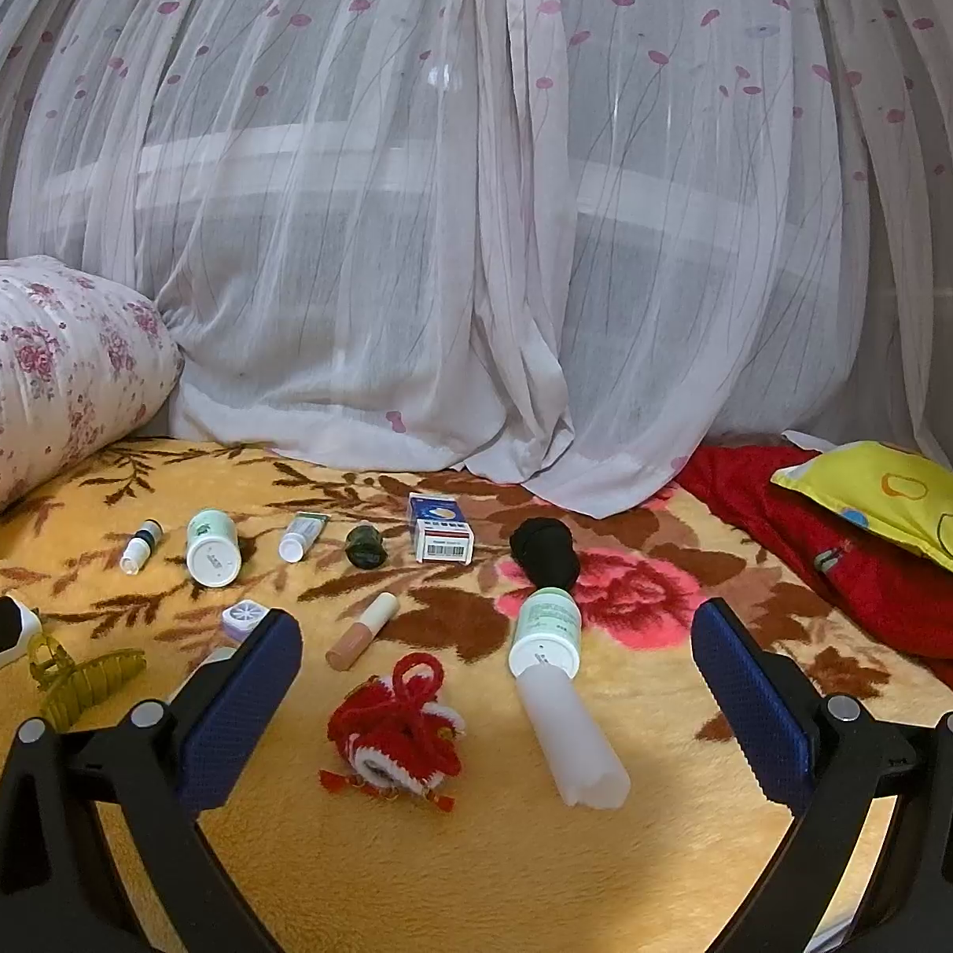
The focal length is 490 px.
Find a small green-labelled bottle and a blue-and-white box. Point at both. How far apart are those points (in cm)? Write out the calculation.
Small green-labelled bottle: pixel (546, 631), depth: about 29.5 cm
Blue-and-white box: pixel (442, 529), depth: about 44.4 cm
Gap in the image plane: about 9.5 cm
Depth gap = 44.4 - 29.5 = 14.9 cm
Straight-line distance = sqrt(gap in the image plane^2 + depth gap^2) = sqrt(9.5^2 + 14.9^2) = 17.7 cm
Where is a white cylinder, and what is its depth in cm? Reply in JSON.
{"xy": [575, 741], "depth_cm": 19.6}
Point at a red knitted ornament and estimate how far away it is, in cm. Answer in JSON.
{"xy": [399, 734], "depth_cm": 18.0}
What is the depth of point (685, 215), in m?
0.587
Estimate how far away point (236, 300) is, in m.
0.621
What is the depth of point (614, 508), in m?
0.592
